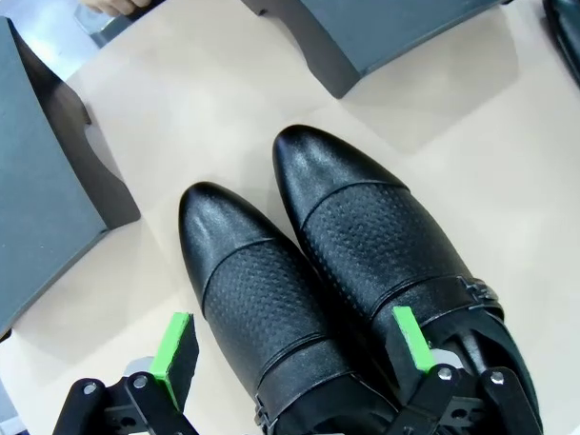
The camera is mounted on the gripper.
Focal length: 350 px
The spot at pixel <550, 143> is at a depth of 0.246 m.
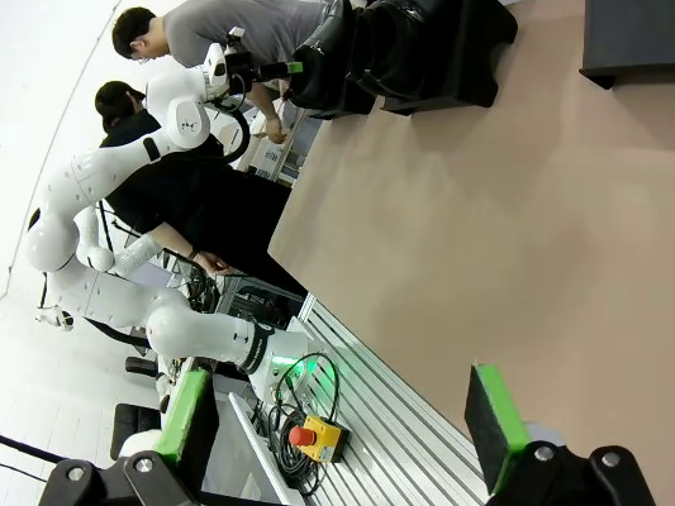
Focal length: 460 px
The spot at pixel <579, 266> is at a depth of 0.400 m.
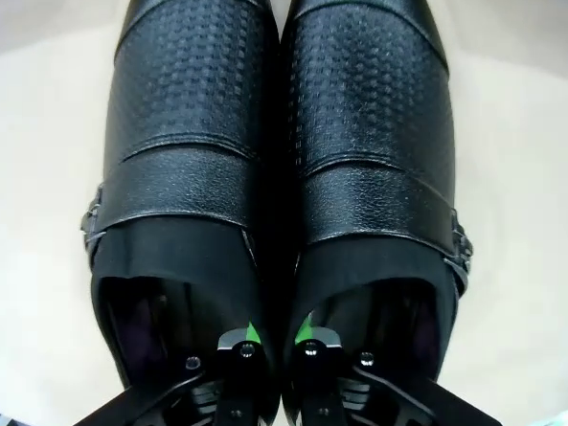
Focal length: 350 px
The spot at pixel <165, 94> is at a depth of 0.118 m.
